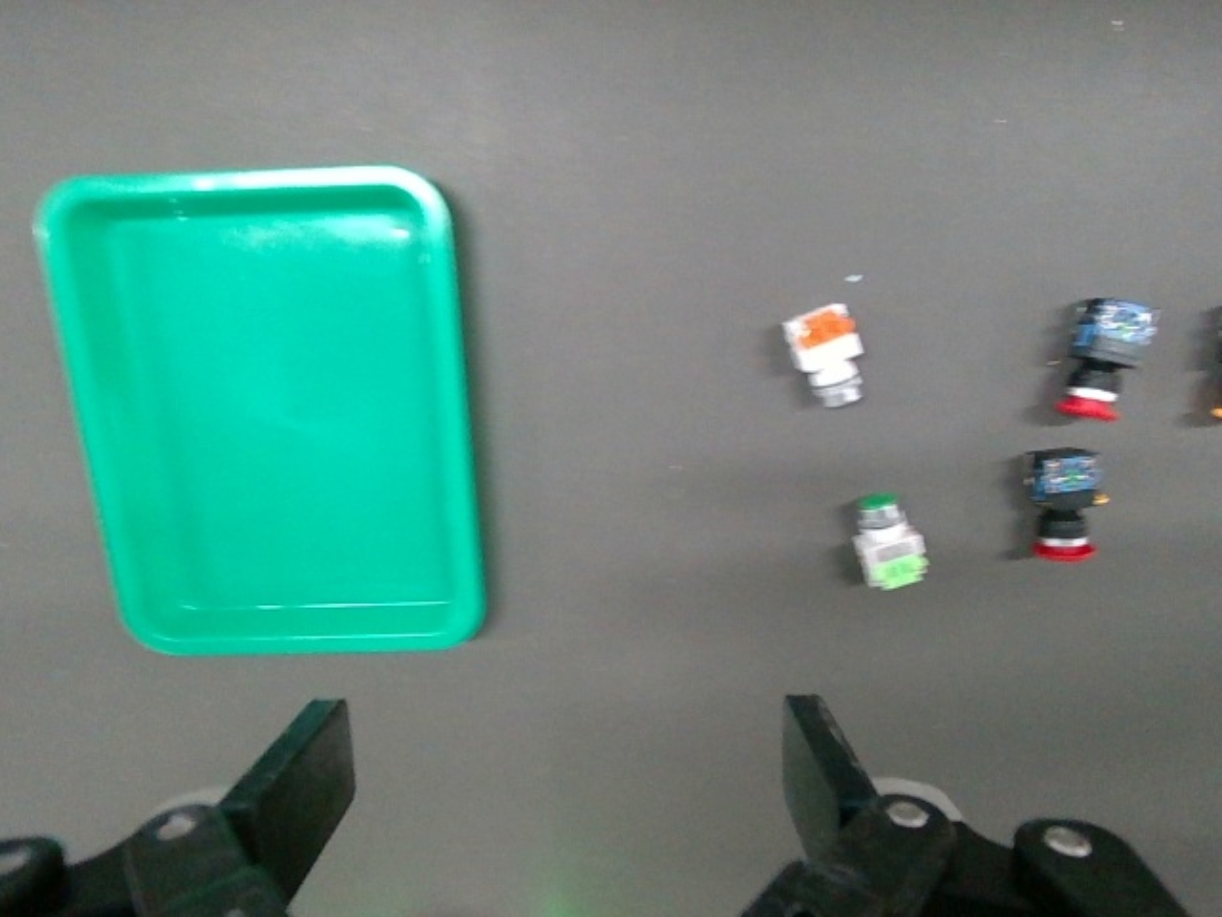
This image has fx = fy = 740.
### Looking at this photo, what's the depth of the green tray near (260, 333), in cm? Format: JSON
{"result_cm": 51.1}

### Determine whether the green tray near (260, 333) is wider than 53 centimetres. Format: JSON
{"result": false}

